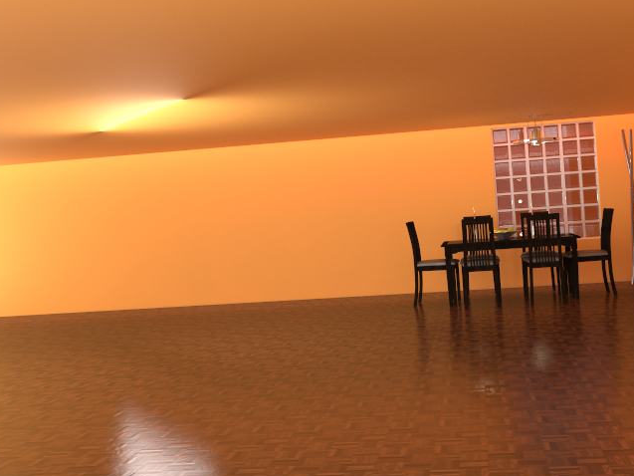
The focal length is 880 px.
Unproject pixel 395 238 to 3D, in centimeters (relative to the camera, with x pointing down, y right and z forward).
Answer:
(0, 86, 959)

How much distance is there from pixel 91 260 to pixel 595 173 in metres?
5.69

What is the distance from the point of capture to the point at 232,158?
9877 millimetres

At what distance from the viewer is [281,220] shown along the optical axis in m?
9.80

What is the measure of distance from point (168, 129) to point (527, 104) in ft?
9.63

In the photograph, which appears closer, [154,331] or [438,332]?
[438,332]

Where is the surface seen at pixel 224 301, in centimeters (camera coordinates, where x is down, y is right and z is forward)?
(71, -103, 996)

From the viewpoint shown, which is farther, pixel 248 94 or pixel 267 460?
pixel 248 94

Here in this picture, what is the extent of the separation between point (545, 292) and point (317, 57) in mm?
5159

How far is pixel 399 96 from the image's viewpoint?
19.8 feet

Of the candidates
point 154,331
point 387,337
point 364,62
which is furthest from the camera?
point 154,331

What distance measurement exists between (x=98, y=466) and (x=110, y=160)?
6899 mm

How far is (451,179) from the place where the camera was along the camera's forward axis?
9455 mm

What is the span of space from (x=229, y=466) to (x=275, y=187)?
21.3ft

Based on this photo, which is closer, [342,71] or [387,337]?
[342,71]

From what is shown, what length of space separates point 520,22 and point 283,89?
75.1 inches

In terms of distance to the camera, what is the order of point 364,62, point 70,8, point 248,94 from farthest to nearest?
point 248,94 > point 364,62 > point 70,8

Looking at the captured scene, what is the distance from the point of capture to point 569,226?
927 cm

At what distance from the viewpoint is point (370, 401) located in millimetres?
4409

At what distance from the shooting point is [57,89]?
476 cm

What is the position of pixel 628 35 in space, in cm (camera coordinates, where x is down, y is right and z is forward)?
(-99, 152, 423)

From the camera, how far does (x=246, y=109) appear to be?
20.3ft

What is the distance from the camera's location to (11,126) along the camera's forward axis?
634cm
